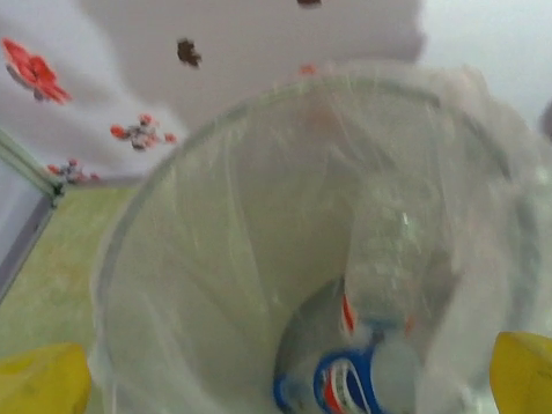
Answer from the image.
Is the spot at pixel (338, 333) nearer to the camera than the spot at pixel (101, 214), or the other way round? Reply in plain English.
Pretty sure it's the spot at pixel (338, 333).
Find the real distance, not the image one, between the spot at pixel (341, 378) and the spot at pixel (304, 221). (Unit: cm) Reply in plain English.
Estimated: 14.1 centimetres.
What depth does the camera see the spot at pixel (247, 252) at (cm)? Reply in plain English.
41.3 centimetres, roughly.
What's the camera's distance to the spot at pixel (284, 316) (cm)? Reply in plain English.
I'd estimate 50.5 centimetres.
Camera-to-spot at pixel (341, 378) range (cm)? Reply in plain English.
The spot at pixel (341, 378) sits about 36.9 centimetres away.
